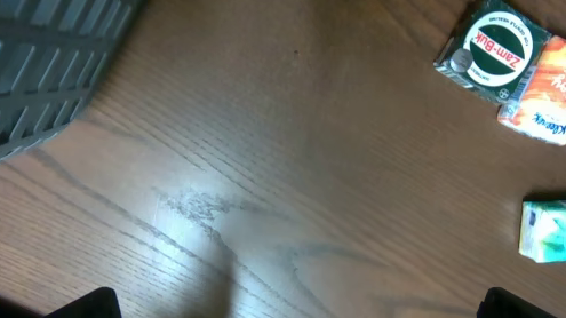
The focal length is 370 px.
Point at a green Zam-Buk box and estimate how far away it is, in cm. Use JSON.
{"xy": [493, 47], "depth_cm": 28.8}
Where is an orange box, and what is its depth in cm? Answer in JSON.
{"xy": [541, 113], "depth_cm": 29.5}
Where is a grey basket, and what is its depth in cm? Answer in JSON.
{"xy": [28, 28], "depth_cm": 16.6}
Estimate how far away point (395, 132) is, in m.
0.324
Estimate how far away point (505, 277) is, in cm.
36.0
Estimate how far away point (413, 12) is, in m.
0.303
